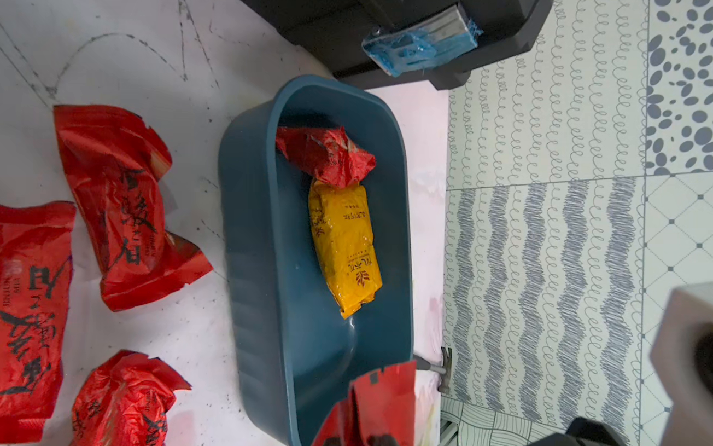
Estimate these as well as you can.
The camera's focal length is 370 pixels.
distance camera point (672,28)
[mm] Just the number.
514
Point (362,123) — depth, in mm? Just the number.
316
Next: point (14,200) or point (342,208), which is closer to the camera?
point (14,200)
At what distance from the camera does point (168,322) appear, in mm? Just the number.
220
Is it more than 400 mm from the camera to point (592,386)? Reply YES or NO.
YES.
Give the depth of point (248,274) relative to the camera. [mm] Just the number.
229
